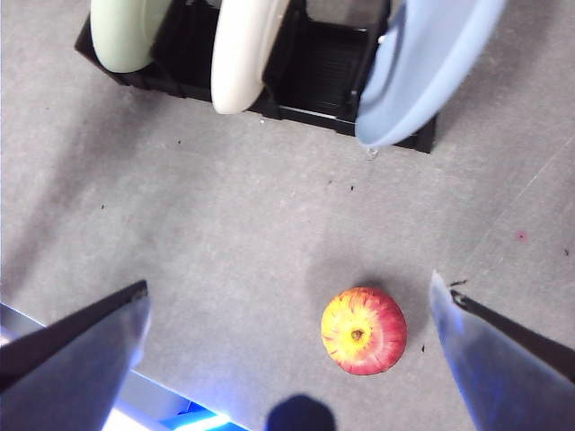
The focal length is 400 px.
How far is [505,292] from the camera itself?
1.181ft

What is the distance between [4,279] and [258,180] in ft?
1.14

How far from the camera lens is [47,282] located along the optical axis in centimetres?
48.9

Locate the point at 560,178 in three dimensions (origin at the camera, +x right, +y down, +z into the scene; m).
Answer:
(0.241, -0.033, 0.369)

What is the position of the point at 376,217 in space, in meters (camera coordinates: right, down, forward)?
(0.082, 0.004, 0.406)

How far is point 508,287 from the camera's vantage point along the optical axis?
1.181 feet

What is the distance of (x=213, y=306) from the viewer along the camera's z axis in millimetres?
428

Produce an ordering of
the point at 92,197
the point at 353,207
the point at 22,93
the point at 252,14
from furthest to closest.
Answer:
the point at 22,93 > the point at 92,197 > the point at 353,207 > the point at 252,14

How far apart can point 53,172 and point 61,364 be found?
53.0 centimetres

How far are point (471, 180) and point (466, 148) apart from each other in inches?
1.27

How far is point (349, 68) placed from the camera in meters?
0.44

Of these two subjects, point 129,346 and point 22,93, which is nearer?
point 129,346

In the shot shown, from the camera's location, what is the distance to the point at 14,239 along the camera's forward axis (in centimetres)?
51.6

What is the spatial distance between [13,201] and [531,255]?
60.4 centimetres

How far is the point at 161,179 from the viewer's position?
18.96 inches

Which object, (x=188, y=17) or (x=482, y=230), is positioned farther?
(x=188, y=17)

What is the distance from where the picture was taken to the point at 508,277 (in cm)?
36.2
